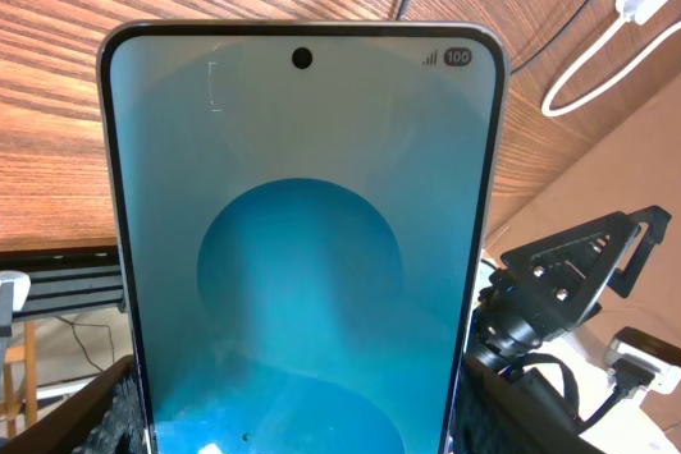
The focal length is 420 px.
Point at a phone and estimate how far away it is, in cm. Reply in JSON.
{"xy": [304, 133], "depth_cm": 7.7}
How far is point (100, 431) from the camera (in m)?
0.074
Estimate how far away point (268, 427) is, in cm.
9.7
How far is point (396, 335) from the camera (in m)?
0.090
